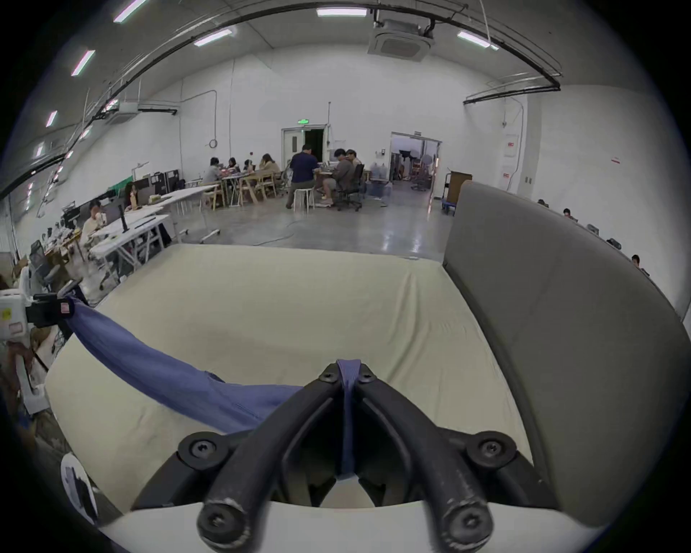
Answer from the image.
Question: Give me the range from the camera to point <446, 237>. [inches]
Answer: 125.5 in

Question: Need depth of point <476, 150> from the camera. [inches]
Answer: 208.3 in

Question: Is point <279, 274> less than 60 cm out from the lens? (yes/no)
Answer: no

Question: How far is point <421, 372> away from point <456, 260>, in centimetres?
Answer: 67.6 cm

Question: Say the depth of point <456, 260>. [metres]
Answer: 0.977 m

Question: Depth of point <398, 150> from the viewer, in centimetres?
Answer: 582.3 cm

